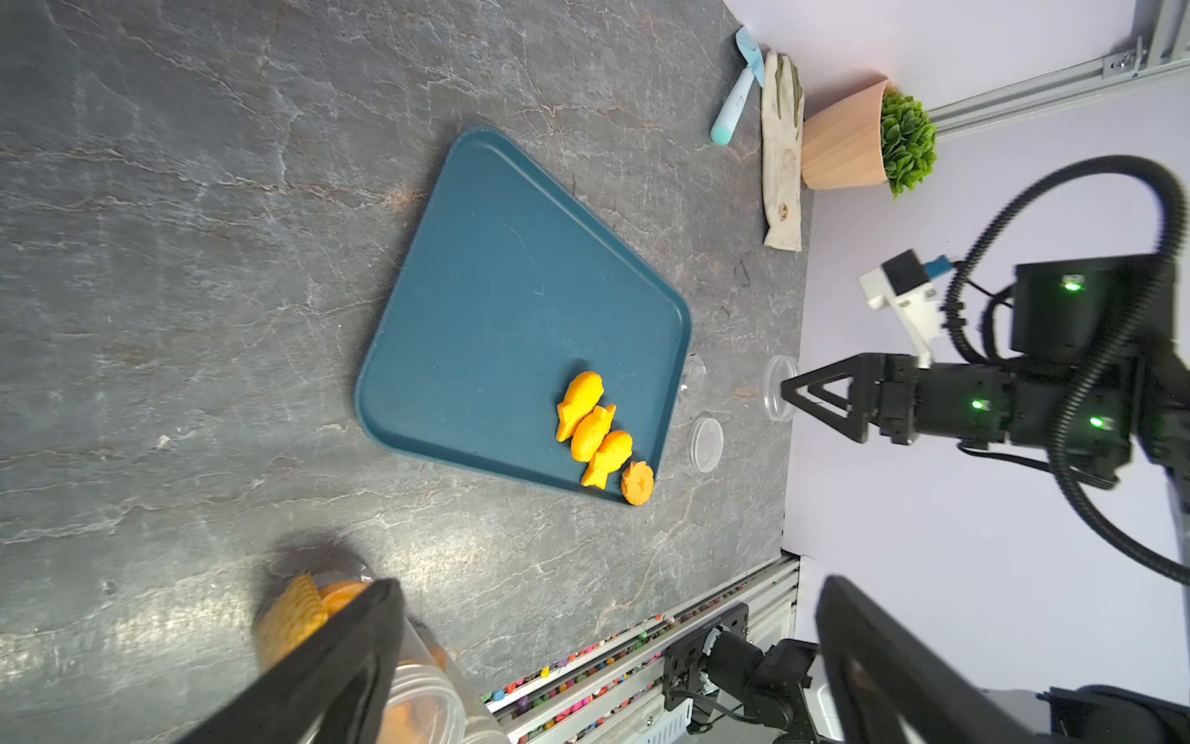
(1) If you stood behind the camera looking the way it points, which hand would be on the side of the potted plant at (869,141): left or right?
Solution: right
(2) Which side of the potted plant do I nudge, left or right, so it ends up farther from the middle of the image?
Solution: left
